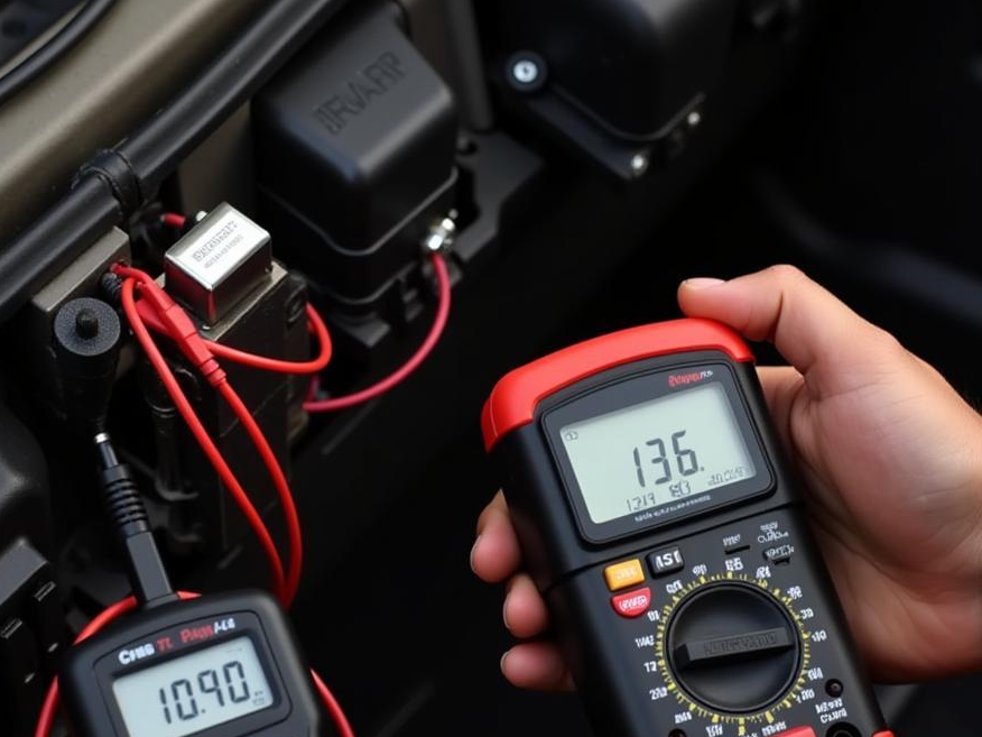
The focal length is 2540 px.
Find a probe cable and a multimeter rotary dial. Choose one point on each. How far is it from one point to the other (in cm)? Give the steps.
Probe cable: at (206, 442), depth ≈ 80.9 cm
Multimeter rotary dial: at (732, 647), depth ≈ 80.7 cm
Offset in the image plane ≈ 18.0 cm
Depth offset = 80.9 - 80.7 = 0.2 cm
Total distance = √(offset in the image plane² + depth offset²) = √(18.0² + 0.2²) = 18.0 cm
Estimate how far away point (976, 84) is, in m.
1.088
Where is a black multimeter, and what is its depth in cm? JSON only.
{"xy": [688, 596], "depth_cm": 82.0}
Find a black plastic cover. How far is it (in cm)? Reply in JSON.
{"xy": [354, 154], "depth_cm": 86.9}
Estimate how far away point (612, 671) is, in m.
0.812
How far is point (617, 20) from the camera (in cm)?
92.5
